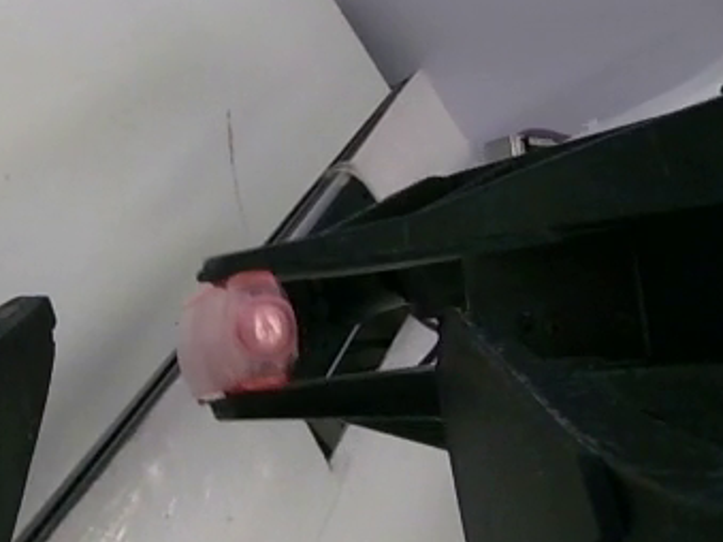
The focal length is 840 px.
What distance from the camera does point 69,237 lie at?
0.452m

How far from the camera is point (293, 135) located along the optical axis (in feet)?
2.097

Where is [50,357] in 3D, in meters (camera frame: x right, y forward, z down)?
(-0.055, 0.144, 0.015)

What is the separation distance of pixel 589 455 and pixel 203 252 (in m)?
0.463

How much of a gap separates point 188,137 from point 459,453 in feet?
1.471

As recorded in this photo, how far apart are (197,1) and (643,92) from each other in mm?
393

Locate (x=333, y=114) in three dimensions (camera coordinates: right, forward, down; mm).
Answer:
(-24, 689, -130)

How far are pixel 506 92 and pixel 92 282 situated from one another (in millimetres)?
467

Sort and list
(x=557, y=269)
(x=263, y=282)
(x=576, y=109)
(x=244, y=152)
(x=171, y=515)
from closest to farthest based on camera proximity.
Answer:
1. (x=263, y=282)
2. (x=557, y=269)
3. (x=171, y=515)
4. (x=244, y=152)
5. (x=576, y=109)

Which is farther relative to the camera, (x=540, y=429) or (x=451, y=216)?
(x=451, y=216)

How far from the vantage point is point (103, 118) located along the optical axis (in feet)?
1.621

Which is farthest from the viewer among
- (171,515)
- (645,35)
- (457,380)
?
(645,35)

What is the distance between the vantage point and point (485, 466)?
118 millimetres

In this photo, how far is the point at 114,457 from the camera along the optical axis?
436 mm

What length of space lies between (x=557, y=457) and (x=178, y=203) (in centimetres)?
45.9

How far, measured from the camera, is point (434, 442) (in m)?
0.210

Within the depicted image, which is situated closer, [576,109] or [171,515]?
[171,515]

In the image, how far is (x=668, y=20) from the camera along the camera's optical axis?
0.699 metres

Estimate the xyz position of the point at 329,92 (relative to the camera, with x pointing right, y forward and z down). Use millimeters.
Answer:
(-27, 692, -148)

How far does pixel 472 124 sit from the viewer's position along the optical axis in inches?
32.23

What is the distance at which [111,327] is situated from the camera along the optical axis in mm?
459

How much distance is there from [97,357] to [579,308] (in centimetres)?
32.1
